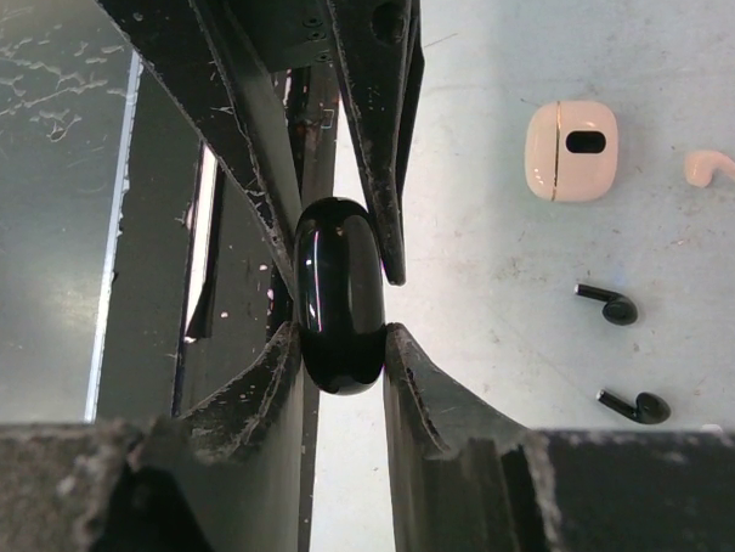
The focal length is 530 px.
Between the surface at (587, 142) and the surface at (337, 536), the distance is 248 mm.
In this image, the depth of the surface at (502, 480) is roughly 43 mm.
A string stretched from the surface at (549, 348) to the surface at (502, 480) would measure 250 mm.
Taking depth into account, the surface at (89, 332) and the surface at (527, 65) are 328 mm apart.
